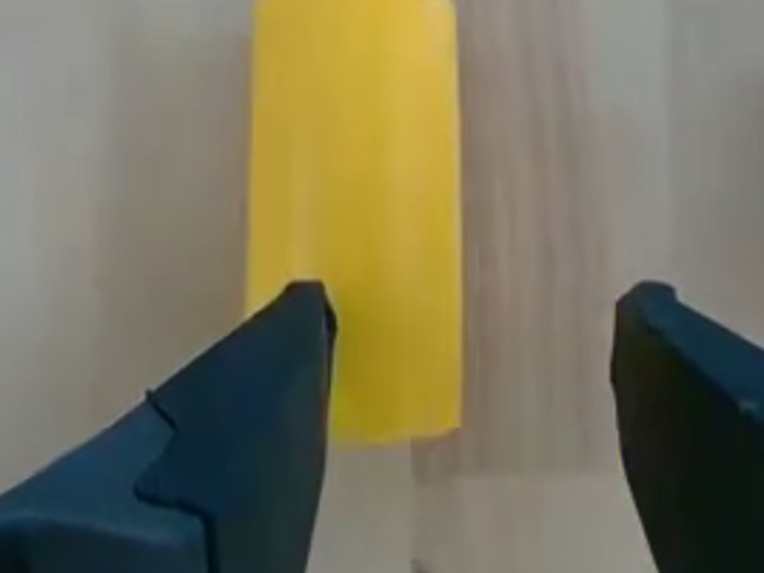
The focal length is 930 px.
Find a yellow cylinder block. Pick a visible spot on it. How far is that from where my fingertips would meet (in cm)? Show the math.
Where the fingertips would meet: pixel (457, 336), depth ~ 11.0 cm
Yellow cylinder block: pixel (352, 141), depth ~ 12.4 cm
Forward = object depth - fingertip depth = 12.4 - 11.0 = 1.4 cm
Right of the fingertips ~ -1.3 cm
Down from the fingertips ~ -2.4 cm
Total distance = sqrt(forward**2 + right**2 + down**2) = sqrt(1.4**2 + (-1.3)**2 + (-2.4)**2) = 3.1 cm
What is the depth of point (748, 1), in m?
0.180
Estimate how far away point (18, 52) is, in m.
0.141
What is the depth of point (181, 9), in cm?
14.9
